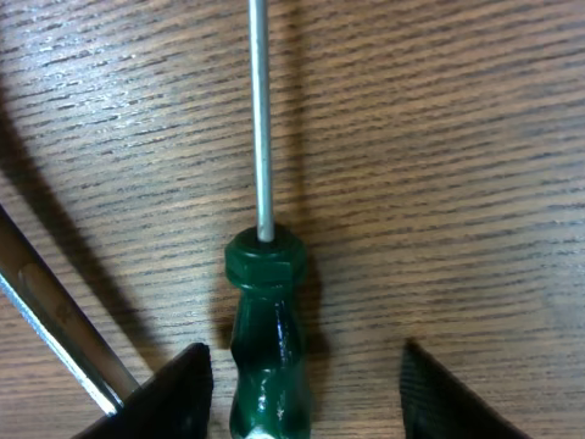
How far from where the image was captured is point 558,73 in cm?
6.3

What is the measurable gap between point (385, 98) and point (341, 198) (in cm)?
2.1

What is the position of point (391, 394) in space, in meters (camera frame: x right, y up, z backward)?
(0.026, -0.046, -0.102)

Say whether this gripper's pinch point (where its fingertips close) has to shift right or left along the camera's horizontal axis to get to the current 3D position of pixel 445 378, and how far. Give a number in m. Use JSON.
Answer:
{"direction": "right", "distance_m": 0.025}

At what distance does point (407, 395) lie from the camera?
0.087 m

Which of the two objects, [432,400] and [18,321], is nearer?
[432,400]

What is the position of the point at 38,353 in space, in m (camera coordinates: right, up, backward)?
(-0.072, -0.038, -0.114)

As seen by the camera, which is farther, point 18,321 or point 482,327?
point 18,321

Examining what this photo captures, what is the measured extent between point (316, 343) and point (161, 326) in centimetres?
4.0

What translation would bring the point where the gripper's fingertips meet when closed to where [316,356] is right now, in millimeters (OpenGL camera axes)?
(3, 0, -5)

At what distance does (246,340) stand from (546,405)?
0.077 meters

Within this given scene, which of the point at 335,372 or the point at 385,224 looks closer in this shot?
the point at 385,224

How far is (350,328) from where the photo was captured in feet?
0.308

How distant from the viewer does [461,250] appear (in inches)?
3.16

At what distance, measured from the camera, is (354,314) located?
0.092 metres

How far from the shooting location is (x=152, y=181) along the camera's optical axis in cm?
8.4

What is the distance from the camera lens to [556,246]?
0.077 meters

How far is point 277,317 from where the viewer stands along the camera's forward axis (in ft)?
0.262

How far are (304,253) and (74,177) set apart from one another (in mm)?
52

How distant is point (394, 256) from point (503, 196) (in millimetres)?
24

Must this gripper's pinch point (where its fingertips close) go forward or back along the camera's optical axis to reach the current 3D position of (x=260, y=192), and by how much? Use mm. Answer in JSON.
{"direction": "back", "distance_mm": 20}

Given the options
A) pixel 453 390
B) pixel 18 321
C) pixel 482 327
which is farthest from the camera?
pixel 18 321

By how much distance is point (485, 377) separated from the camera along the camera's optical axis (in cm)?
9.5

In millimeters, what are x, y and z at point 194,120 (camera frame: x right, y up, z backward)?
(-19, 19, -76)

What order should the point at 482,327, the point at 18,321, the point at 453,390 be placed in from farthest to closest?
the point at 18,321, the point at 482,327, the point at 453,390

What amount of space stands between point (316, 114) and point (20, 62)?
0.188 feet

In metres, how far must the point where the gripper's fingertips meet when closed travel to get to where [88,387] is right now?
0.053
